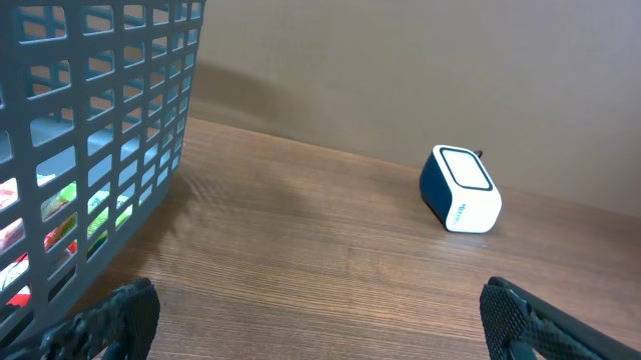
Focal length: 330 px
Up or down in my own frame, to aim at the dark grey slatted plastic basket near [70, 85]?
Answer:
up
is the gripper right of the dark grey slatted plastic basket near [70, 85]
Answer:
yes
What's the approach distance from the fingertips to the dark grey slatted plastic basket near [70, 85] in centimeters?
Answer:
8.9
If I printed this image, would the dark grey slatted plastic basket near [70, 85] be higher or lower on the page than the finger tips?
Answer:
higher
